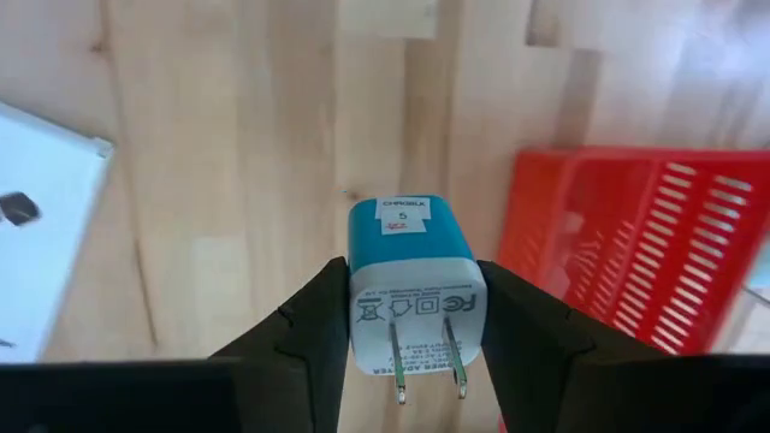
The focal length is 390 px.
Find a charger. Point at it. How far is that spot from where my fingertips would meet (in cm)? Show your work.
Where the fingertips would meet: at (421, 280), depth ≈ 10.9 cm
Charger: at (414, 283), depth ≈ 8.9 cm
Forward = object depth − fingertip depth = 8.9 − 10.9 = -2.0 cm
Right of the fingertips ≈ -0.4 cm
Down from the fingertips ≈ -0.3 cm
Straight-line distance = √(forward² + right² + down²) = √((-2.0)² + (-0.4)² + (-0.3)²) = 2.1 cm
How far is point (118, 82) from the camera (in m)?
0.16
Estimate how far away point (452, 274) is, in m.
0.09
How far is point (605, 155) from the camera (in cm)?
15.4
